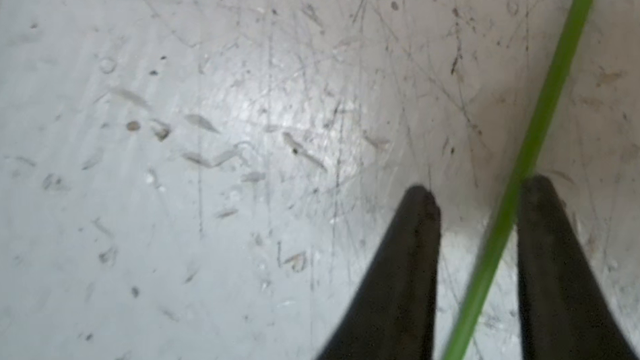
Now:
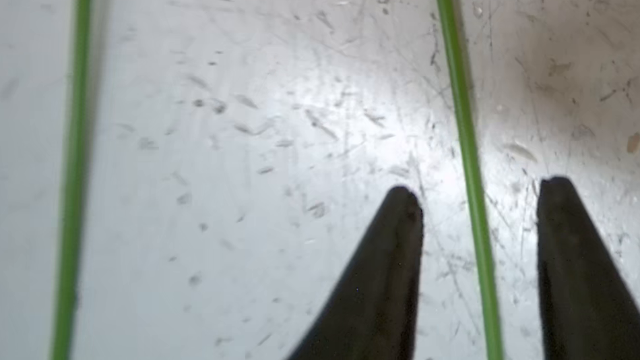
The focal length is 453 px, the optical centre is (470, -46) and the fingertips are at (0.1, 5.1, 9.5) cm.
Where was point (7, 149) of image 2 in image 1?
out of view
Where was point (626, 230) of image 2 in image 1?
out of view
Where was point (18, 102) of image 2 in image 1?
out of view
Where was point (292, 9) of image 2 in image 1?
[269, 2]
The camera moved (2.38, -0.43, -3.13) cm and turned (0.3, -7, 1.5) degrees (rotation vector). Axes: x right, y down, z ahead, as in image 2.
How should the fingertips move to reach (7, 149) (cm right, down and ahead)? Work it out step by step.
Same point in image 1: out of view, so can't triangulate
Depth by eye ≈ 16.6 cm
Right of the camera ≈ -17.1 cm
Down from the camera ≈ 6.7 cm
From the fingertips = (right, down, depth) - fingertips = (-17.1, 6.7, 16.6) - (0.1, 5.1, 9.5) = (-17.2, 1.6, 7.1) cm
If I closed now, would that point be between the fingertips? no
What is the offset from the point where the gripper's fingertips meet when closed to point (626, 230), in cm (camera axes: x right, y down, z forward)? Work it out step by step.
Same point in image 1: out of view, so can't triangulate
Depth by eye ≈ 14.7 cm
Right of the camera ≈ 5.0 cm
Down from the camera ≈ 8.4 cm
From the fingertips = (right, down, depth) - fingertips = (5.0, 8.4, 14.7) - (0.1, 5.1, 9.5) = (4.9, 3.3, 5.2) cm
If I closed now, would that point be between the fingertips? no
